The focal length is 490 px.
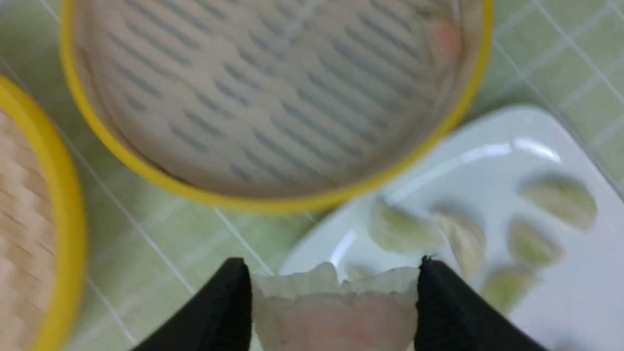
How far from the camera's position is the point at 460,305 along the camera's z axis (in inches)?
3.56

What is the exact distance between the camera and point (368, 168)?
303mm

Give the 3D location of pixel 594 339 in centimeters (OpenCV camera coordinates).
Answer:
(20.1, 11.7, 34.4)

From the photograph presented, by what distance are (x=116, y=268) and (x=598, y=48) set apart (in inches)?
15.05

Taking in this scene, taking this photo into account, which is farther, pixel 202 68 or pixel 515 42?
pixel 515 42

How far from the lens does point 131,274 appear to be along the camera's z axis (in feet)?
1.083

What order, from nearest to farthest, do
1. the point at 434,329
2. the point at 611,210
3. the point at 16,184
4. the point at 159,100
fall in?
the point at 434,329 < the point at 16,184 < the point at 159,100 < the point at 611,210

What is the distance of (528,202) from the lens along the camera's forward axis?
34.4cm

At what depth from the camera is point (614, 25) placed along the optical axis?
0.366m

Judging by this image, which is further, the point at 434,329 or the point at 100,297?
the point at 100,297

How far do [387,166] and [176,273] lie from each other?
0.527 ft

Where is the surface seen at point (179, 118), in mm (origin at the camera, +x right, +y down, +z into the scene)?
(-83, -36, 311)

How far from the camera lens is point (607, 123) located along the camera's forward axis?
0.360 metres

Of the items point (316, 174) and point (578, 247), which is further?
point (578, 247)

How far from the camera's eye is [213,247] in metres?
0.335

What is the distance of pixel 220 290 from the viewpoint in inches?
3.83

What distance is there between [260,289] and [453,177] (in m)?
0.248

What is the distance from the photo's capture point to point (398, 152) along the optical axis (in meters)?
0.296

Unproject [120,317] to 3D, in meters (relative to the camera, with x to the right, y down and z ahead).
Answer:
(-0.127, 0.094, 0.328)

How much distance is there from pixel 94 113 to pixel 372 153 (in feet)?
0.542

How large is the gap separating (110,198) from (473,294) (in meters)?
0.291

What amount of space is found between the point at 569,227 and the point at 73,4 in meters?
0.356

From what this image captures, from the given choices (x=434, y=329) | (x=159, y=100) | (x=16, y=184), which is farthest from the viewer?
(x=159, y=100)
